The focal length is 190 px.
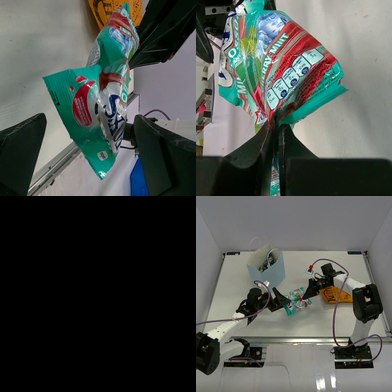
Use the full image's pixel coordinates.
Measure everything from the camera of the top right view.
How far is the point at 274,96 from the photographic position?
0.132m

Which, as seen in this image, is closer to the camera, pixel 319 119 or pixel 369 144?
pixel 369 144

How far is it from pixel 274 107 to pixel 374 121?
5.92 inches

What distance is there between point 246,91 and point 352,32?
184mm

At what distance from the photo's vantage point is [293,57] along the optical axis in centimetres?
13.0

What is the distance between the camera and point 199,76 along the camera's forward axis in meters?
2.444

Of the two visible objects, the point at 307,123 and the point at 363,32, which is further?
the point at 307,123

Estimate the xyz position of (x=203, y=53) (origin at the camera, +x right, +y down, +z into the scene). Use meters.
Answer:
(-0.084, -0.041, 0.175)

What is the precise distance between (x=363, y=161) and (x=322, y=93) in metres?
0.094

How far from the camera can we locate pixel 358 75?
261 mm

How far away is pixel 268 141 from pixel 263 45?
76mm

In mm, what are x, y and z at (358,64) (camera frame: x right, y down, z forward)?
(87, -44, 262)

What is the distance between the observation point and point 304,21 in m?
0.378

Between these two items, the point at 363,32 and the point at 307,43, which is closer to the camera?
the point at 307,43

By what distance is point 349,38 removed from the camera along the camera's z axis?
28.2cm

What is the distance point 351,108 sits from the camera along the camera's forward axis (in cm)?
26.2

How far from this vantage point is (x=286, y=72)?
5.12 inches
